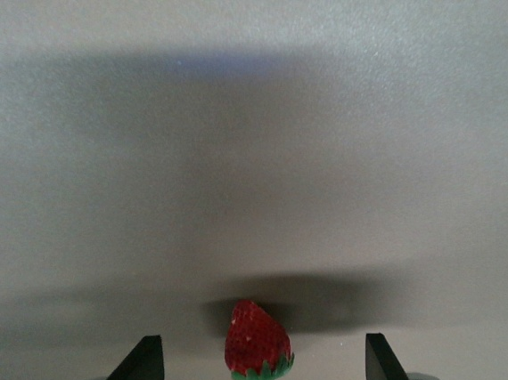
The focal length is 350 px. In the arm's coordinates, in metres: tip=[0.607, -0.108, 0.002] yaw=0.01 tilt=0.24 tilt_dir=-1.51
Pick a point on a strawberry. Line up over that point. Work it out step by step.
Strawberry: at (260, 356)
Where the gripper would land: (264, 340)
Gap right in the picture ≈ -0.002 m
Gap up in the picture ≈ 0.001 m
Picture right, in the arm's axes = (cos(yaw), sin(yaw)) = (cos(0.01), sin(0.01)) = (1.000, 0.010)
Picture up, in the arm's axes = (-sin(yaw), cos(yaw)) = (-0.010, 1.000)
Move = gap right · picture right + gap up · picture up = -0.002 · (1.000, 0.010) + 0.001 · (-0.010, 1.000) = (-0.002, 0.001) m
Target = tip + move = (0.607, -0.108) + (-0.002, 0.001) = (0.605, -0.107) m
Length of the move = √((-0.002)² + 0.001²) = 0.002 m
Lined up already (within 0.02 m)? 0.002 < 0.02, so yes
